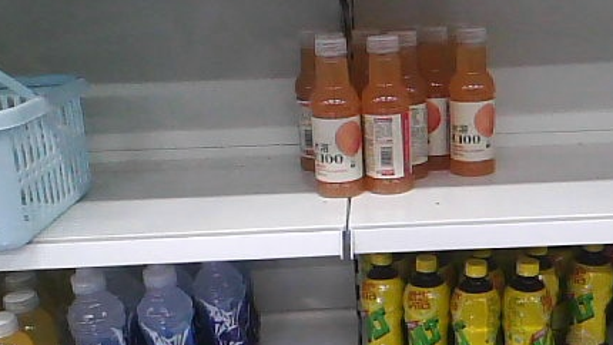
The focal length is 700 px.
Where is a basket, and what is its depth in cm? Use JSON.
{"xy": [20, 173], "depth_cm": 77.3}
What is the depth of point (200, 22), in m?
1.065
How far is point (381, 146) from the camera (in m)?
0.904
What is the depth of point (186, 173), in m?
1.052
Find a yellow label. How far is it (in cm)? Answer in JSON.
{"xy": [425, 302], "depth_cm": 96.2}
